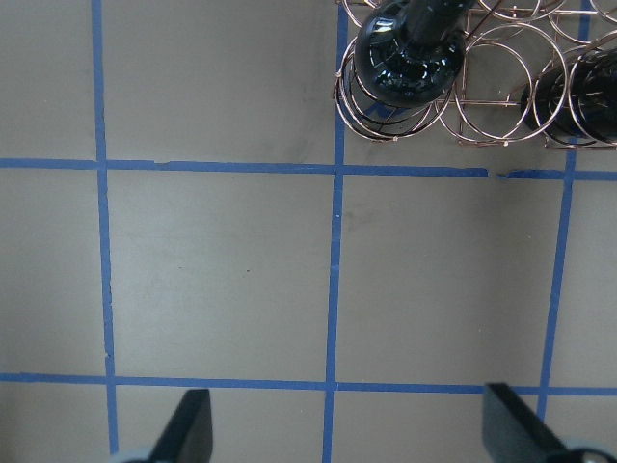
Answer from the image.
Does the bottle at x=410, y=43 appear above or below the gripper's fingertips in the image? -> Above.
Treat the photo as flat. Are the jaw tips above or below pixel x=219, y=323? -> Below.
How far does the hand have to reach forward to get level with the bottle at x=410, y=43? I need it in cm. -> Roughly 10.8cm.
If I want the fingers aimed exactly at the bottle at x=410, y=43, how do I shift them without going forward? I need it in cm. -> 4.4cm to the right / 15.7cm up.
